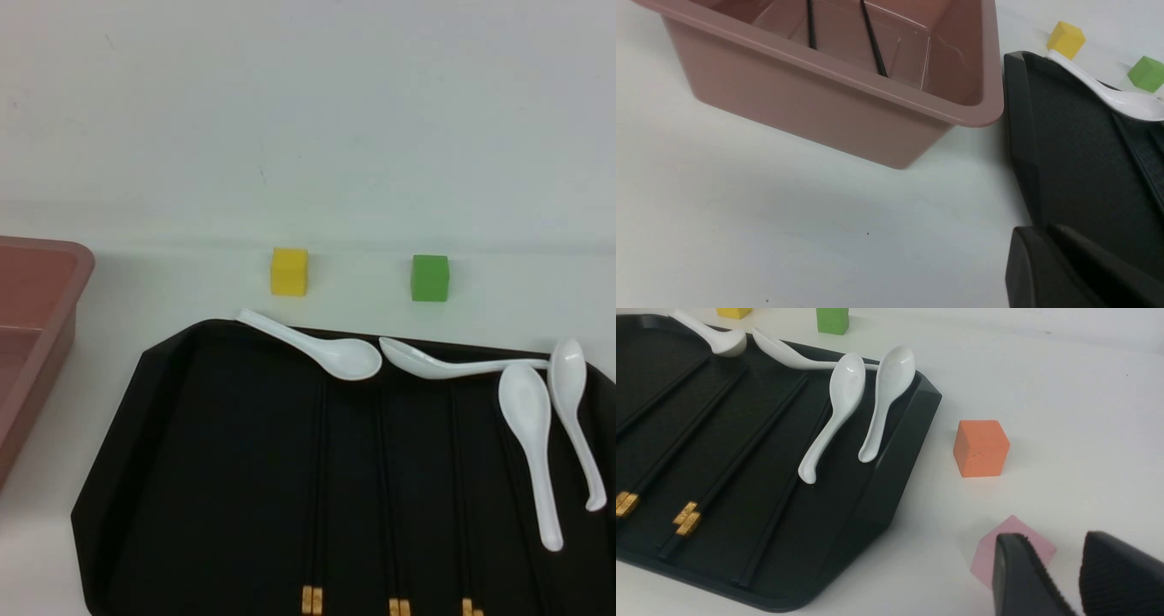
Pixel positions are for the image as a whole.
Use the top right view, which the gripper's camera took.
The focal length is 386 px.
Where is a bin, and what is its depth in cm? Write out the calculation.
Position in the image: (809, 102)
Endpoints: (689, 85), (1001, 85)
Span in pixels = 1001 - 689 = 312 px
True span ≈ 19.8 cm
Depth = focal length × true span / span in pixels = 386 × 19.8 / 312 = 24.5 cm
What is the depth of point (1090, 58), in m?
0.58
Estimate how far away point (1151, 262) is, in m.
0.31
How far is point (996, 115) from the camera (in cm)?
21.8
